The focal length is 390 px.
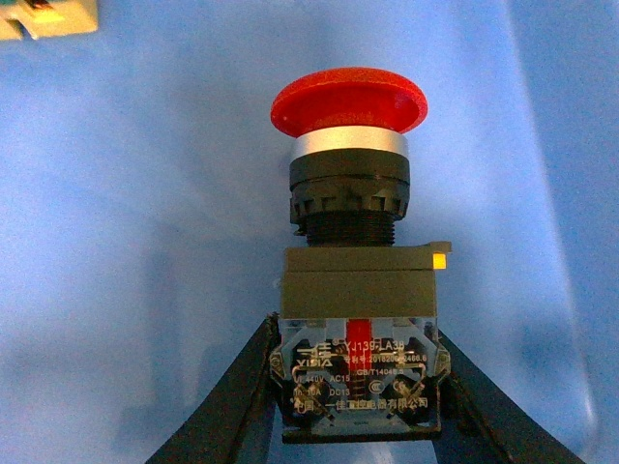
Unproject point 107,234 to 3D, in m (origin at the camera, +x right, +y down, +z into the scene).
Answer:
(-0.061, -0.001, 0.115)

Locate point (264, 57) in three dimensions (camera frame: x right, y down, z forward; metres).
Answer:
(-0.015, -0.059, 0.126)

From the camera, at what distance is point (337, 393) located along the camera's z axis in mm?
79

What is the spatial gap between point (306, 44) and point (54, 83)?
81mm

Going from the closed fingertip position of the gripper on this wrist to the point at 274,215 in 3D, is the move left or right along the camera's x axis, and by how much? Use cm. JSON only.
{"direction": "left", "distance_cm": 2.0}

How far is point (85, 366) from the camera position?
110 mm

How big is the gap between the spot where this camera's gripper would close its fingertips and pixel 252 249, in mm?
35

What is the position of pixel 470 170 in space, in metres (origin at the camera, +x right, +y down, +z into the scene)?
(0.052, -0.022, 0.124)

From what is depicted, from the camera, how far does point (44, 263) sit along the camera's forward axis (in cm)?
11.3

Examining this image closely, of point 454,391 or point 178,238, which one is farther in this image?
point 178,238

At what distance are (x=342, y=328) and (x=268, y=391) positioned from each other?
0.066 ft

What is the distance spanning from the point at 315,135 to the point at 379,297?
3.9 cm

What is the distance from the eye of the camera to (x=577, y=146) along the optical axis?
111 millimetres

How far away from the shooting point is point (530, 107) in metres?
0.123

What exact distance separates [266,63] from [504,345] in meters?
0.116

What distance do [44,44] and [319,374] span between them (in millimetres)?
132

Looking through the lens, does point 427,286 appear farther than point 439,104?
No

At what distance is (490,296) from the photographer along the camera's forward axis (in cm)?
11.9

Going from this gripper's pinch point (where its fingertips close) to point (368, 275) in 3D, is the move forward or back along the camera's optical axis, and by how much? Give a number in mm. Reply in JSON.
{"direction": "back", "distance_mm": 19}

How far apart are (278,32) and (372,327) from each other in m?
0.101

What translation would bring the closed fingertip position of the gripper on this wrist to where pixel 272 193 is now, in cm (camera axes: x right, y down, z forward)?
(-2.0, -3.5, 1.7)

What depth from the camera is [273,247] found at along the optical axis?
0.117 meters

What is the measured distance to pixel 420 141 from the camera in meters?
0.124

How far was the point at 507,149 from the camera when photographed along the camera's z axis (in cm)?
12.5

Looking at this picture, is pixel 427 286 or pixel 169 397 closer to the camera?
pixel 427 286
